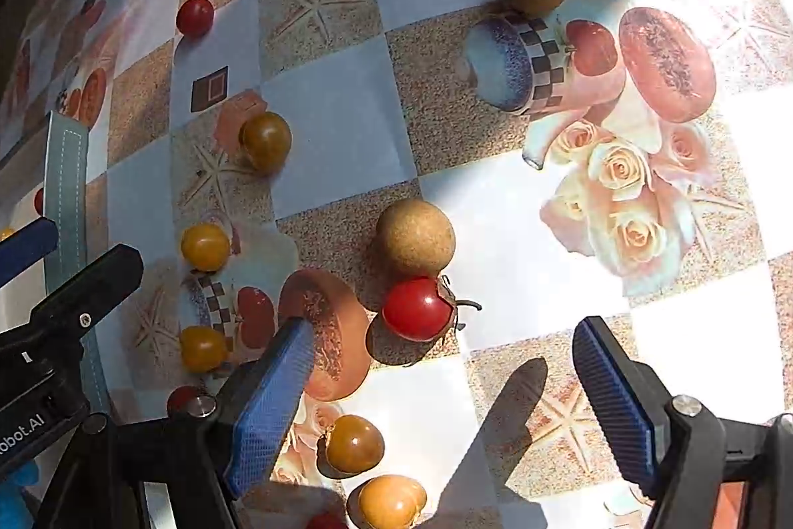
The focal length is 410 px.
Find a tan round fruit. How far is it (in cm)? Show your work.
Location: (413, 231)
Edges: (376, 237), (455, 237)
Apparent size = 455 - 376 = 79 px
Physical size ≈ 2.5 cm
Distance = focal length * physical size / apparent size = 410 * 2.5 / 79 = 13.0 cm
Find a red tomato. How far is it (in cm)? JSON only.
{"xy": [195, 15], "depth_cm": 17.0}
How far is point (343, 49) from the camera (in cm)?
16.6
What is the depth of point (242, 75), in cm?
17.5
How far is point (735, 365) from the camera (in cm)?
12.0
